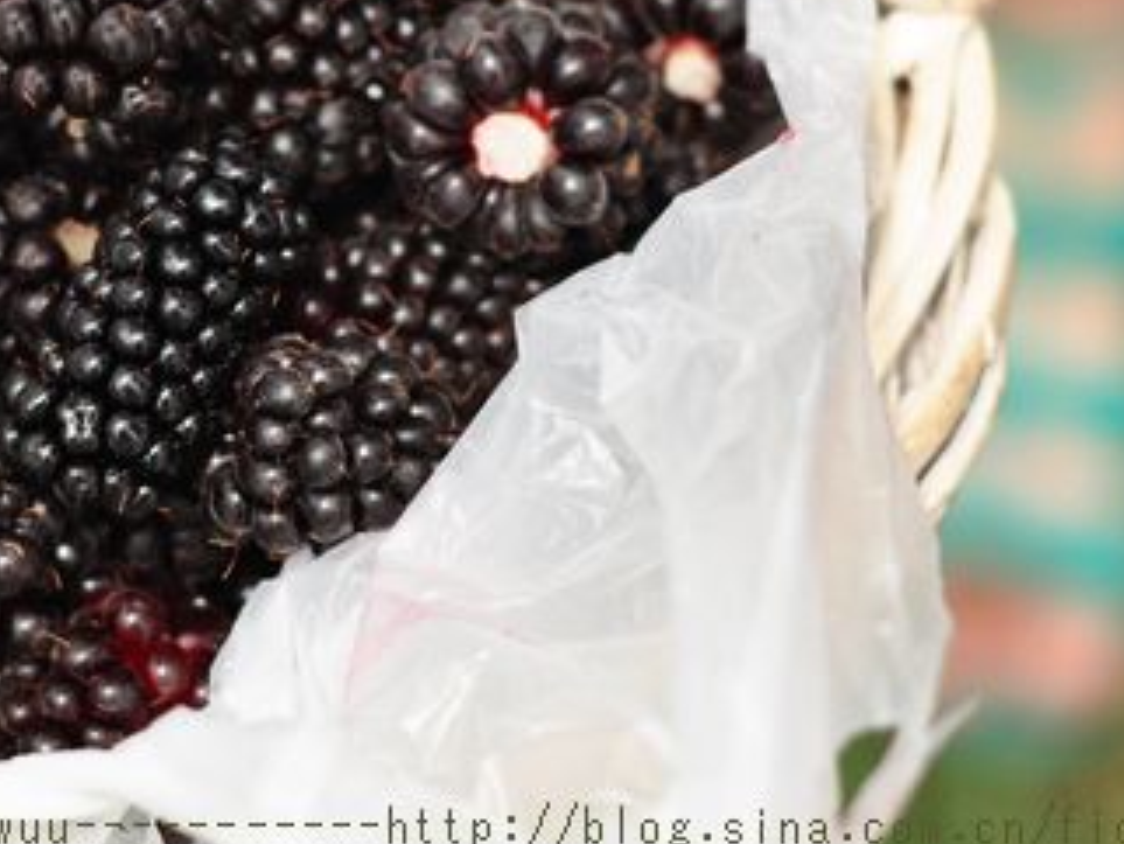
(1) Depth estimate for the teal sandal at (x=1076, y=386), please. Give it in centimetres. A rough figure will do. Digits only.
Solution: 82
